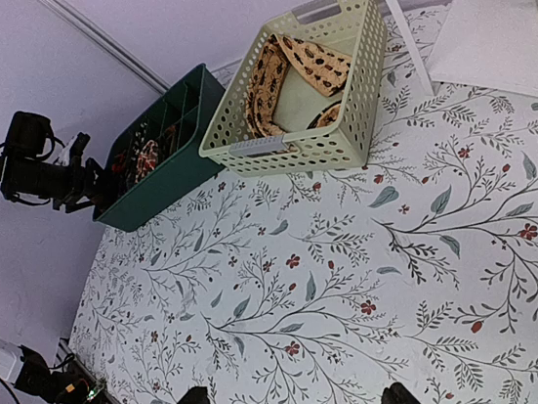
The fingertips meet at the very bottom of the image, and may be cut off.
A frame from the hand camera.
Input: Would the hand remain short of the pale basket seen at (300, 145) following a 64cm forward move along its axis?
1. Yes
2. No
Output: 2
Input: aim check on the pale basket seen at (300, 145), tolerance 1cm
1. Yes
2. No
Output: 2
